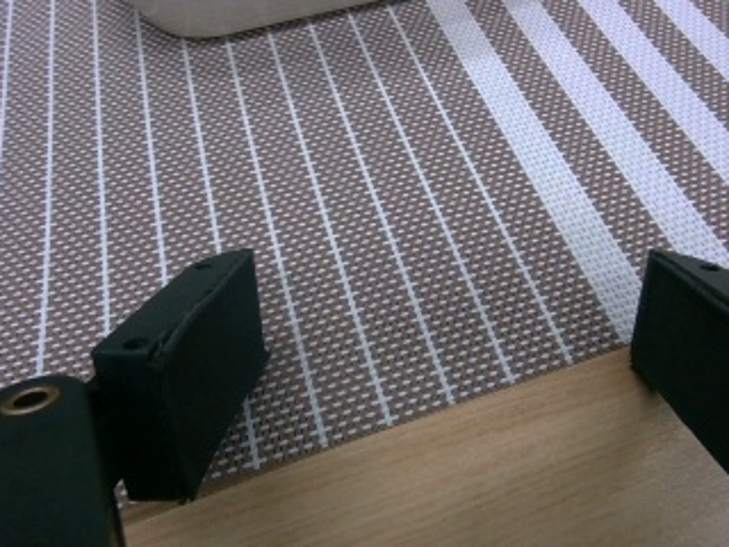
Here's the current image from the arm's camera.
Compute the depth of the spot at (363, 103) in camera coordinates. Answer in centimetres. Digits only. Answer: 13.9
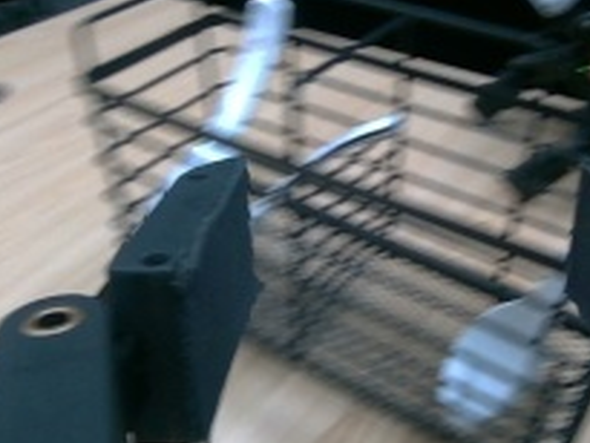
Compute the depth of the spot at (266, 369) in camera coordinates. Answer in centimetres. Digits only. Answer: 29.3
